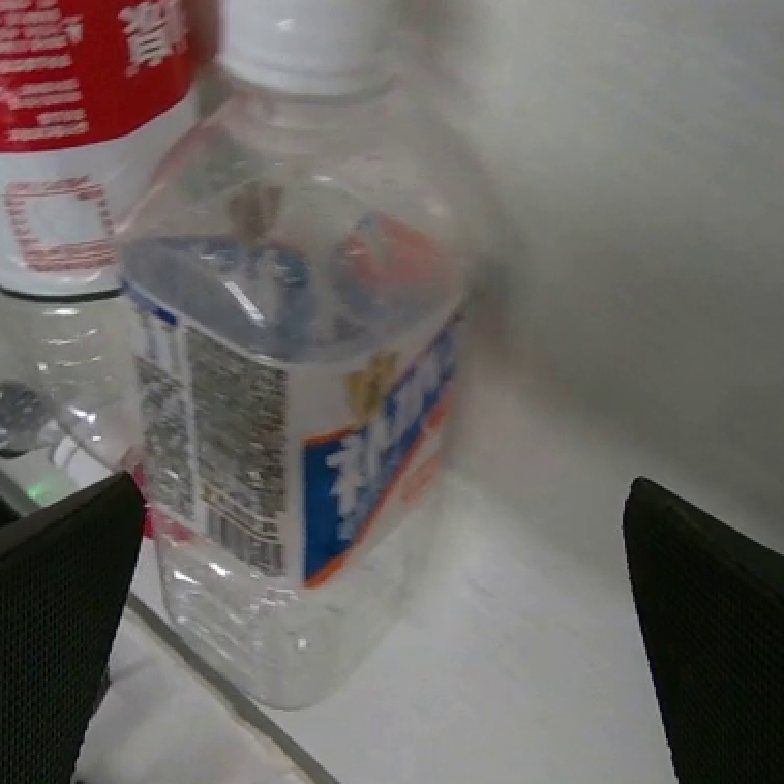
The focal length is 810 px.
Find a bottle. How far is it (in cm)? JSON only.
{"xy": [294, 257], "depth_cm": 15.5}
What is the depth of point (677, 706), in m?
0.117
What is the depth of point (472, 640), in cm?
26.8
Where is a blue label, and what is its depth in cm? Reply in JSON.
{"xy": [358, 466], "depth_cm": 17.4}
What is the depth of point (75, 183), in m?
0.181
